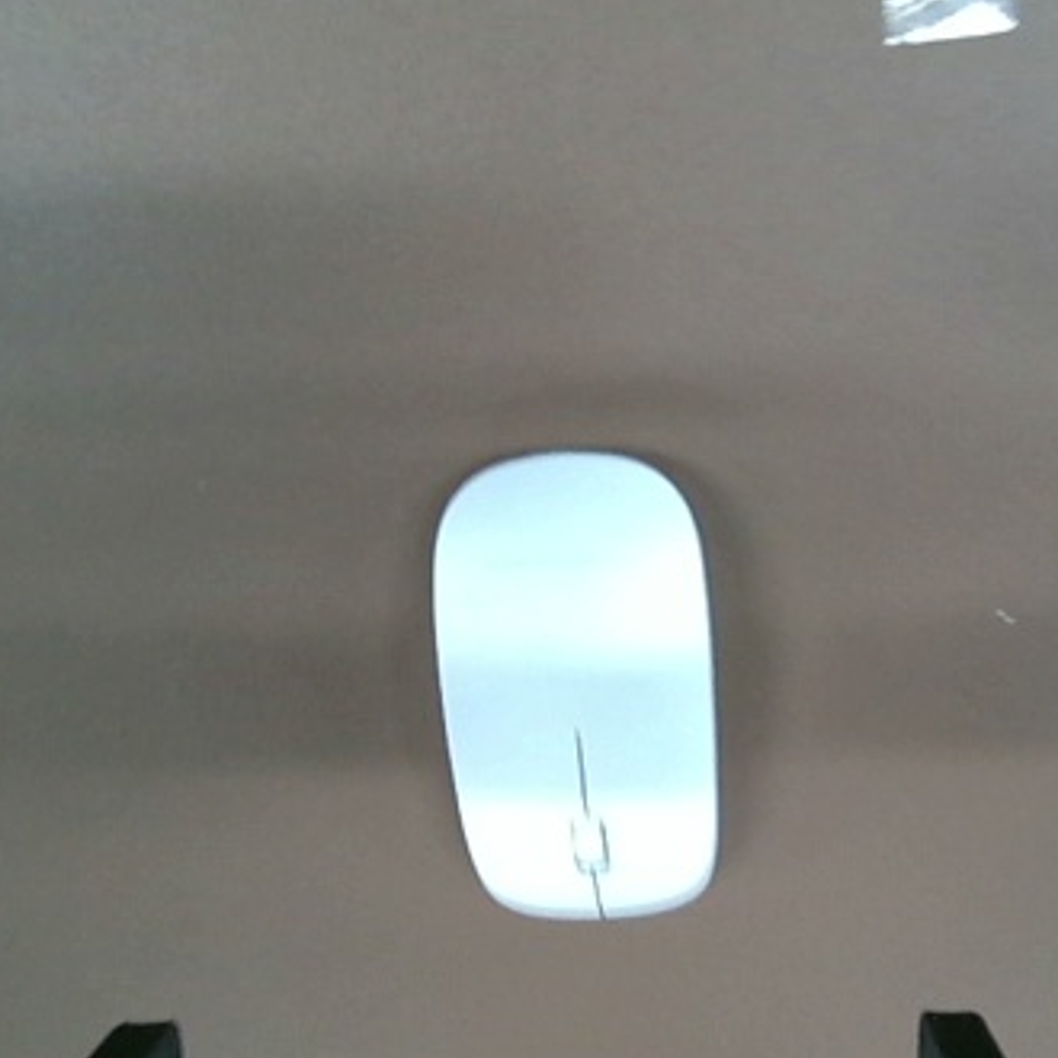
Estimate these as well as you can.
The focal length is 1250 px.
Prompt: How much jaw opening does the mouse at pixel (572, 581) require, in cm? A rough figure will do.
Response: I'd say 6 centimetres.

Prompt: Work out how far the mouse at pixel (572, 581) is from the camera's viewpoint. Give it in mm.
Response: Close to 266 millimetres.

